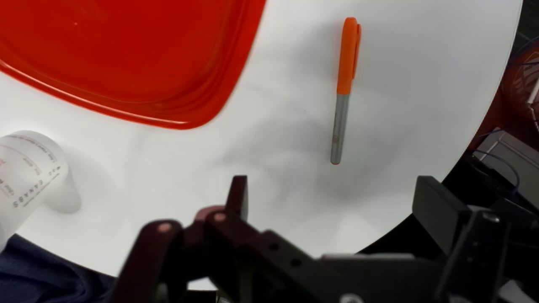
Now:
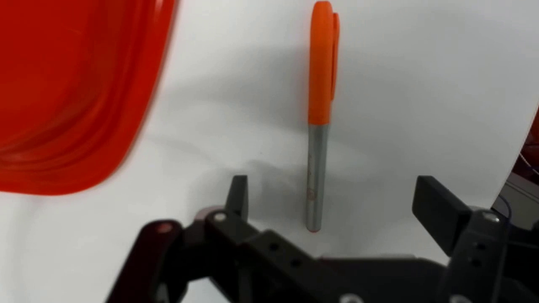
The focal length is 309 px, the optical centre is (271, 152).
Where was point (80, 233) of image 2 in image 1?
[188, 155]
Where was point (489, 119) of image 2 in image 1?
[459, 94]
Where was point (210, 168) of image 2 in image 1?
[272, 118]
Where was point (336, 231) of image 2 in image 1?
[350, 164]
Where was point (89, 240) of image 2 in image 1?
[193, 159]
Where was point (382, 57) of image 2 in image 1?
[388, 51]
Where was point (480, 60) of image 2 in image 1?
[454, 54]
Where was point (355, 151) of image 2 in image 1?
[366, 112]
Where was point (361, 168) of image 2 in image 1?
[370, 123]
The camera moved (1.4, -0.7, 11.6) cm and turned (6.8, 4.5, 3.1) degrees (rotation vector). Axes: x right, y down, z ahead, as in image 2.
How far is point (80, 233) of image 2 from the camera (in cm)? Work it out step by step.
Same point in image 1: (188, 155)
Lens distortion: small
With the camera's turn undone = (188, 155) rotated by (-6.8, -4.5, -3.1) degrees = (162, 198)
Shift in x = 162 - 80 = 82 px
Pixels from centre = 162 - 271 = -109 px
Depth = (focal length * move right - pixels from centre * move ahead) / shift = (309 * 1.4 - (-109) * 11.6) / 82 = (432.6 - (-1264.4)) / 82 = 1697 / 82 = 20.7 cm
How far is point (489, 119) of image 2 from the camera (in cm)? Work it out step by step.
Same point in image 1: (459, 94)
Lens distortion: small
With the camera's turn undone = (459, 94) rotated by (-6.8, -4.5, -3.1) degrees = (422, 124)
Shift in x = 422 - 489 = -67 px
Pixels from centre = 422 - 271 = 151 px
Depth = (focal length * move right - pixels from centre * move ahead) / shift = (309 * 1.4 - 151 * 11.6) / (-67) = (432.6 - 1751.6) / (-67) = -1319 / (-67) = 19.7 cm
